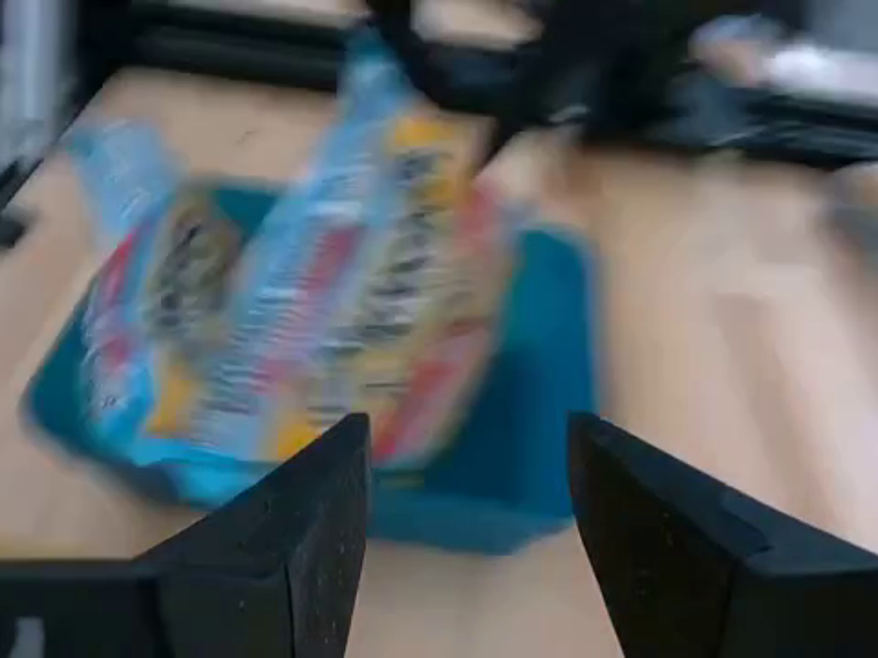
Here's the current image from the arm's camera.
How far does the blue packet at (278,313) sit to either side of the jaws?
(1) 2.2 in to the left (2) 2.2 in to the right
1
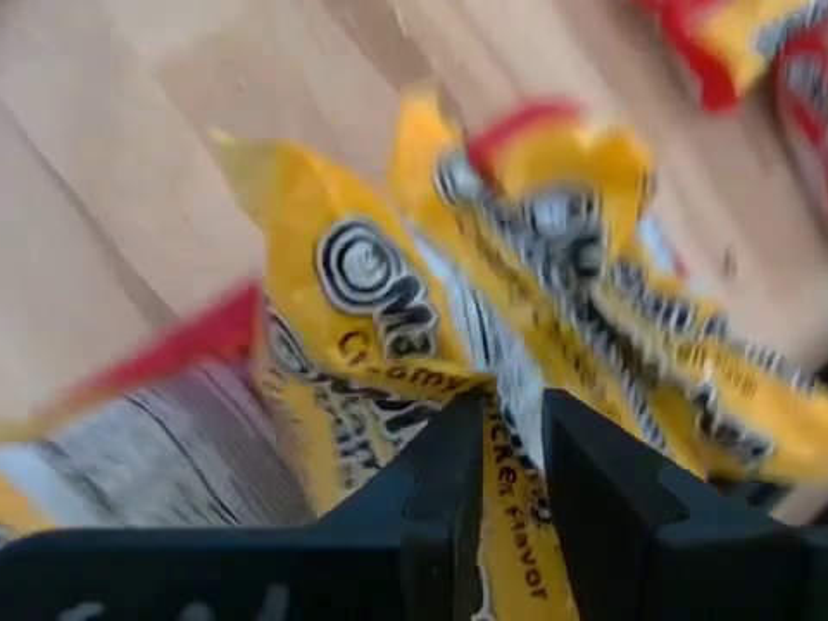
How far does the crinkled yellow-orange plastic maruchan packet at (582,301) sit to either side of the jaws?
0.7 in to the right
